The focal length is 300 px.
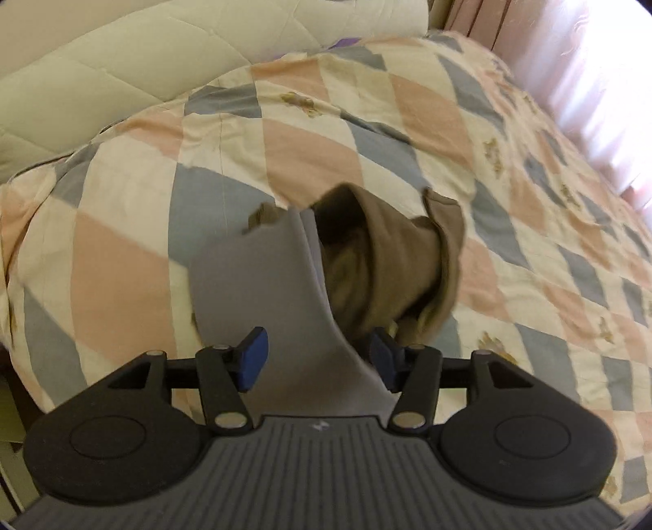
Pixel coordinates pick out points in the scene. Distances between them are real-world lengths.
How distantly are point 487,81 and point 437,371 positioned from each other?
0.67 metres

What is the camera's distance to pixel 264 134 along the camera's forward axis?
1.138ft

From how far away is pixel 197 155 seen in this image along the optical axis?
0.992ft

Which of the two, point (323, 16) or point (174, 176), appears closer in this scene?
point (174, 176)

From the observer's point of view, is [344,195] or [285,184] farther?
[285,184]

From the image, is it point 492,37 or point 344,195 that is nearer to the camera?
point 344,195

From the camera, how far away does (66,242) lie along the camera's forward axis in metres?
0.24

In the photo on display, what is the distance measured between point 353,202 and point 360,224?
0.061ft

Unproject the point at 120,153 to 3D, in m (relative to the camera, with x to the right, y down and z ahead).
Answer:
(-0.224, -0.125, 0.273)

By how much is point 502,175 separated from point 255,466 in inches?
22.73

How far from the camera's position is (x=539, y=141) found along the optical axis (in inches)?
23.01

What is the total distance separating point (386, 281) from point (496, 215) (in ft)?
1.18

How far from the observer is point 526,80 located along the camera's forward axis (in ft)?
3.65

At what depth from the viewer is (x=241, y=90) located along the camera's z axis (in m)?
0.38

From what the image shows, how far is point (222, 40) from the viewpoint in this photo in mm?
454

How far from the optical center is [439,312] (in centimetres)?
27.5

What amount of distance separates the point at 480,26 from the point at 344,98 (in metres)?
1.41

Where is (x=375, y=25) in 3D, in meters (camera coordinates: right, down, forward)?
(0.150, -0.675, 0.659)

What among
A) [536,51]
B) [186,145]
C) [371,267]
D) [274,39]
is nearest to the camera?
[371,267]

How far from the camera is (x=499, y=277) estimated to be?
425 millimetres

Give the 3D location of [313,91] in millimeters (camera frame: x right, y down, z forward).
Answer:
(-12, -259, 406)

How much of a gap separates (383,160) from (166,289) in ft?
0.99

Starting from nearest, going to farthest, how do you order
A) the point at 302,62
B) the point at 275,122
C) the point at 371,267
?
the point at 371,267
the point at 275,122
the point at 302,62
